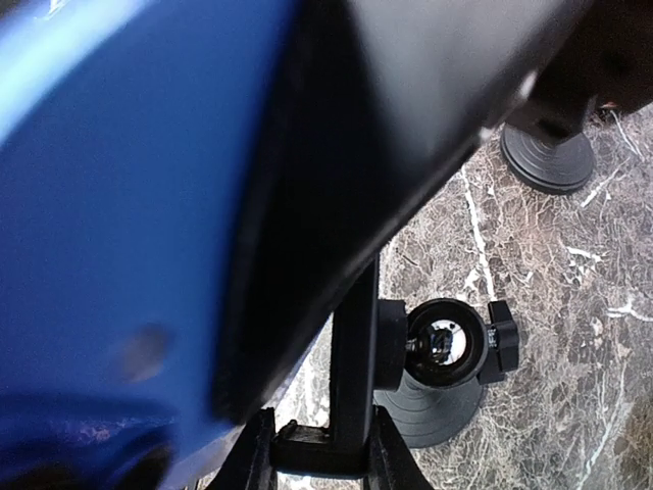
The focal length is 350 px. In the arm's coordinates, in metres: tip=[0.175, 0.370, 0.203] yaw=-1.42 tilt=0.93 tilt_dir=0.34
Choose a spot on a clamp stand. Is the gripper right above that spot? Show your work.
Clamp stand: pixel (554, 168)
Going straight down, the gripper lands at: (317, 423)
Error right in the picture ~ 0.201 m
Error up in the picture ~ 0.204 m
Picture right, in the arm's axes = (cos(yaw), sin(yaw)) = (cos(-1.42), sin(-1.42)) = (0.150, -0.989)
Picture up, in the arm's axes = (-sin(yaw), cos(yaw)) = (0.989, 0.150)
Move = error right * picture right + error up * picture up = 0.201 * (0.150, -0.989) + 0.204 * (0.989, 0.150) = (0.232, -0.168) m
Goal = tip + move = (0.175, 0.370) + (0.232, -0.168) = (0.407, 0.202) m
Length of the move = sqrt(0.232**2 + (-0.168)**2) = 0.286 m
Lined up (within 0.02 m)? 0.286 >= 0.02, so no
